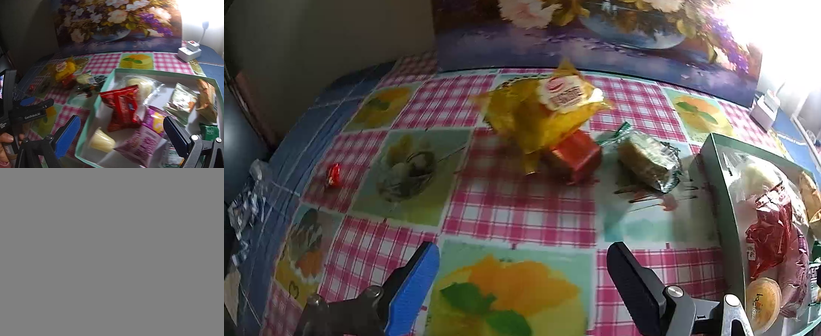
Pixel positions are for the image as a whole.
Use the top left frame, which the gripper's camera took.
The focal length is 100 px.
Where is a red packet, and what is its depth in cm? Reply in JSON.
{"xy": [124, 108], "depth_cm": 16.5}
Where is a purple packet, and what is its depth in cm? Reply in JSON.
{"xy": [142, 139], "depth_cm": 13.1}
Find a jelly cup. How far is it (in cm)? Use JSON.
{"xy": [101, 139], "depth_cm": 14.6}
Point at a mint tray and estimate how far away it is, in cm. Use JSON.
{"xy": [94, 111], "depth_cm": 20.0}
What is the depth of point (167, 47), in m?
0.332
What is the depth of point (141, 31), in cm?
32.6
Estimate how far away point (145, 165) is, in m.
0.116
